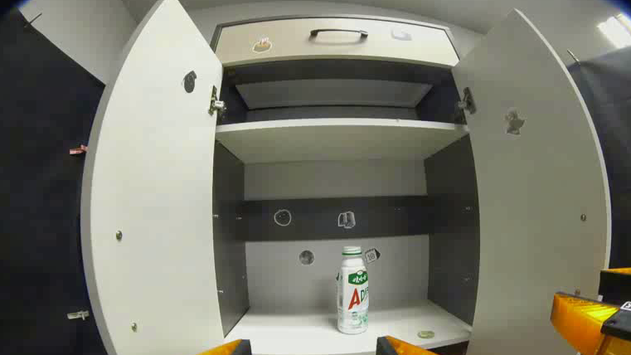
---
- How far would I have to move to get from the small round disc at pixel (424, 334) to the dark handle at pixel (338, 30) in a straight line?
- 28.8 inches
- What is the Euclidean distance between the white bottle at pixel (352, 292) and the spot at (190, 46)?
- 22.2 inches
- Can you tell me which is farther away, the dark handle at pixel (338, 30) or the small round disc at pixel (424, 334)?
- The dark handle
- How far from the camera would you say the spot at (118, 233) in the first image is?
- 7.3 inches
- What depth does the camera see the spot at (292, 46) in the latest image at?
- 19.3 inches
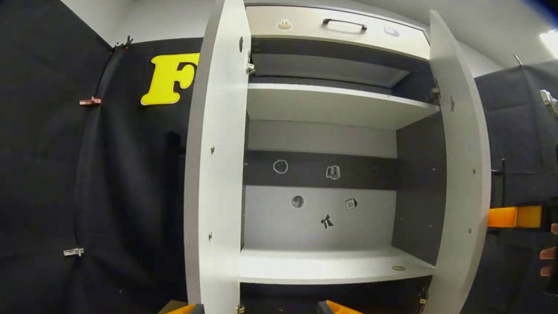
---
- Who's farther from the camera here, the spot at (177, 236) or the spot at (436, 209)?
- The spot at (177, 236)
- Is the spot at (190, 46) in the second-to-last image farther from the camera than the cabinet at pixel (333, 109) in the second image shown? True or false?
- False
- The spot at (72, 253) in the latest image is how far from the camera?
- 24.0 inches
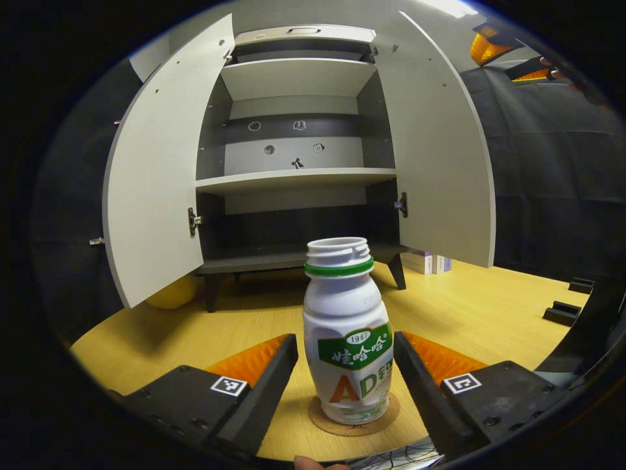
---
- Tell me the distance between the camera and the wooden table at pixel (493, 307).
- 11.3 inches
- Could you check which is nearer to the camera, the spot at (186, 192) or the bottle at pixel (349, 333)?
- The bottle at pixel (349, 333)
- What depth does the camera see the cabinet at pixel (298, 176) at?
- 16.4 inches
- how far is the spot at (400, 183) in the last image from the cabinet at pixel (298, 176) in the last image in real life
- 8.8 inches
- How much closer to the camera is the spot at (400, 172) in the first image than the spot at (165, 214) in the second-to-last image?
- 5.3 inches
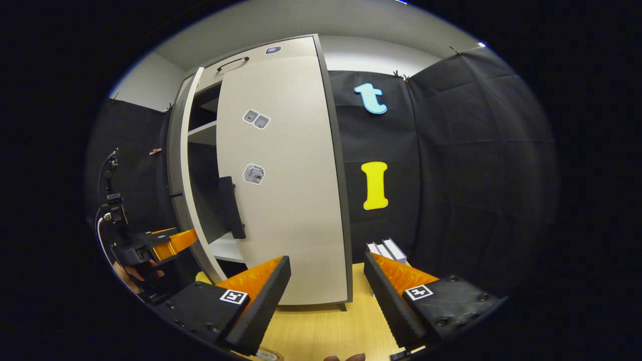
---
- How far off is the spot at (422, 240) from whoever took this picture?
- 36.0 inches
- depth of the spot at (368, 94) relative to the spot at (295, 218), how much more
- 22.2 inches
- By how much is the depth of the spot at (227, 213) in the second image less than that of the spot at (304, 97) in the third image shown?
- 13.5 inches
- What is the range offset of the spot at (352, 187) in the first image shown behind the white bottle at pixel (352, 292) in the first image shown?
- 9.9 inches
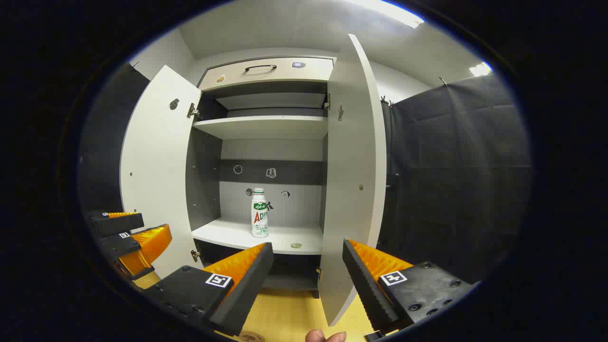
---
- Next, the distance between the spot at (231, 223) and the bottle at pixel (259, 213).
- 8.5 inches
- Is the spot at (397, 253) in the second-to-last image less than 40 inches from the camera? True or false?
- True
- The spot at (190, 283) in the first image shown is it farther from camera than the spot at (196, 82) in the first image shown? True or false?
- False
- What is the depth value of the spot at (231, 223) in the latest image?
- 23.5 inches
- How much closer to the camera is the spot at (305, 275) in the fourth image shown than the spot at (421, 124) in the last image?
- 17.5 inches
